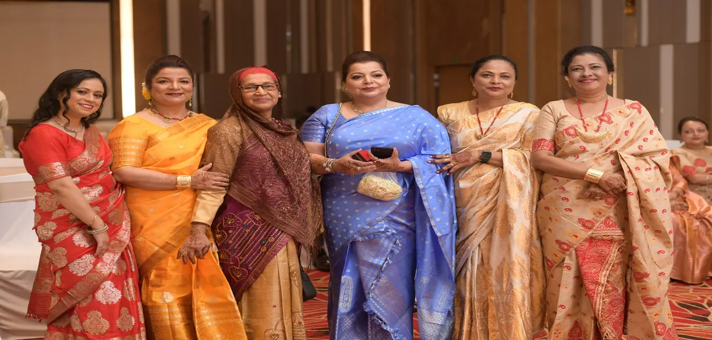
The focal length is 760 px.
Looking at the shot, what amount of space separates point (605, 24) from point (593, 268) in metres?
5.31

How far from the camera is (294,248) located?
3.03 meters

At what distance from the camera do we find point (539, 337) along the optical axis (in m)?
3.79

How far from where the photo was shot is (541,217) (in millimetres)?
3269

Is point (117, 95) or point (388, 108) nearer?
point (388, 108)

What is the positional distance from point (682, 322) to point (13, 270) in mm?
3611

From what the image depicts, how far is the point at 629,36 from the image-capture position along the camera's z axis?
7743 millimetres

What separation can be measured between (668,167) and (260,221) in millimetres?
1719

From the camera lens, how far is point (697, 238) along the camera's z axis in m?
5.50

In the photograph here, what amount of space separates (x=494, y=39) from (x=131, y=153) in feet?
20.7

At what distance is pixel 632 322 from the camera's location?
125 inches

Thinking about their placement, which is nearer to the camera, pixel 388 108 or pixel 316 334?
pixel 388 108

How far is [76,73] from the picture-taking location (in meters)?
2.79

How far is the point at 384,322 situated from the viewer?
3.18m

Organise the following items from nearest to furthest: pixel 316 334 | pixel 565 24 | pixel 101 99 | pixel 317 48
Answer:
pixel 101 99, pixel 316 334, pixel 565 24, pixel 317 48

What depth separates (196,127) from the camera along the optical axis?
3043mm

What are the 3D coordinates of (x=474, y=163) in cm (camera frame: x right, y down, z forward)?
(51, -3, 326)

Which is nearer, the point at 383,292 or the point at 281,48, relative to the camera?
the point at 383,292

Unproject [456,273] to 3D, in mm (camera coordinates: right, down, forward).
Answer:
(444, 456, 3338)

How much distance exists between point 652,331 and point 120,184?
2224 mm

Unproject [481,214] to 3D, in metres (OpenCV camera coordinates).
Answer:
(0.54, 0.19, 3.26)

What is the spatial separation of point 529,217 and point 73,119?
1876 mm

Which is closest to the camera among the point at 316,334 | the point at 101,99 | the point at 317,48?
the point at 101,99
